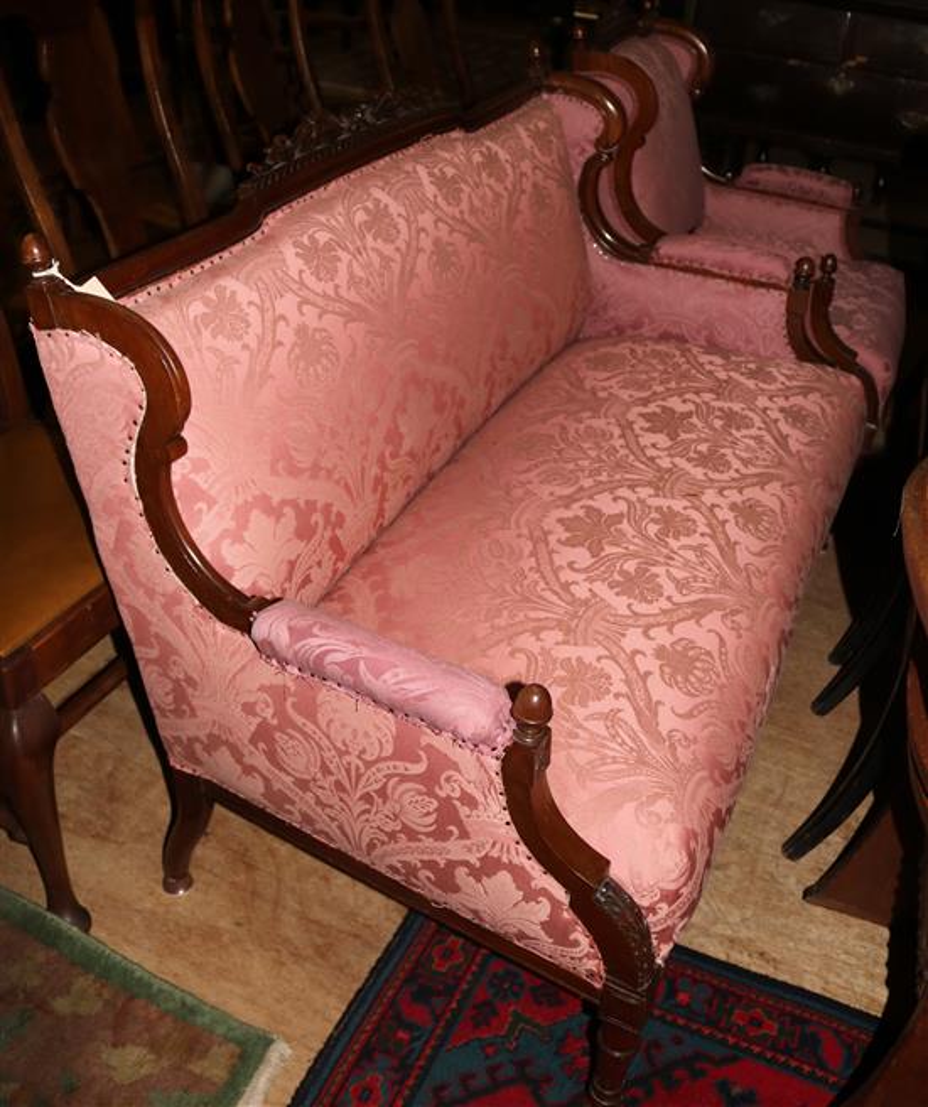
estimated width of the mahogany sofa frame at pixel (233, 606): 1.3 meters.
measured distance the sofa seat cushion at pixel (630, 577) to the mahogany sofa frame at pixel (233, 606): 0.7 meters.
length (the pink bolster cushion at pixel (387, 674)): 0.4 meters.
